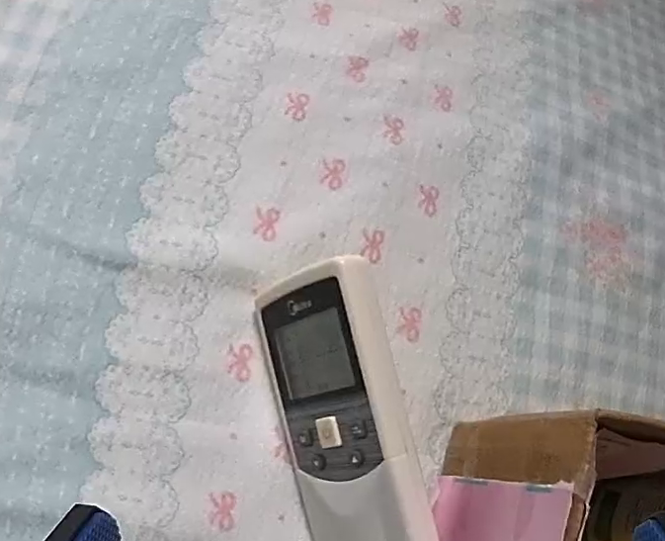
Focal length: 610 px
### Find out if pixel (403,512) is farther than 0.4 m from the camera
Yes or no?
no

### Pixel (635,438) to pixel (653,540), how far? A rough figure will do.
roughly 0.11 m

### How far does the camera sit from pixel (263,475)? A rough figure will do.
roughly 0.24 m

